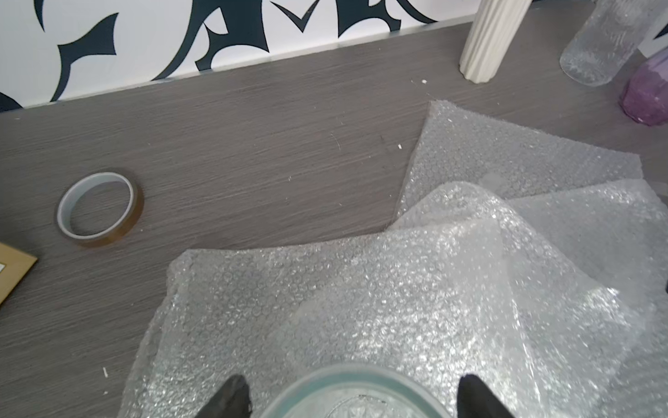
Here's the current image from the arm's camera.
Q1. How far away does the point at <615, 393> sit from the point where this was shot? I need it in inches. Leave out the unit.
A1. 11.3

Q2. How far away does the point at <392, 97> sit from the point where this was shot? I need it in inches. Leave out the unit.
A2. 18.6

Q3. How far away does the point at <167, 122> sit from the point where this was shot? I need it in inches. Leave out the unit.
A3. 17.7

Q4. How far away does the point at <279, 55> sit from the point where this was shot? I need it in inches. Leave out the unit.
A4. 20.9

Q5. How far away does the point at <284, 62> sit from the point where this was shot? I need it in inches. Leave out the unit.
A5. 20.1

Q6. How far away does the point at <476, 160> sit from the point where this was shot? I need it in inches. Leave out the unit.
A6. 16.4

